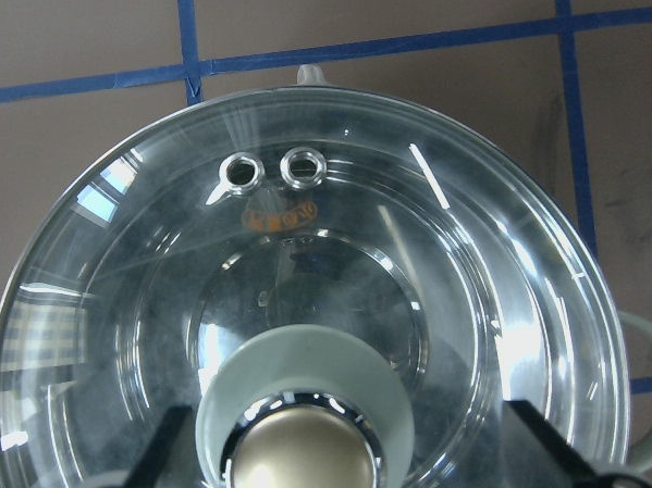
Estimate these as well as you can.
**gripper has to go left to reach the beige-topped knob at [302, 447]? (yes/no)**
Yes

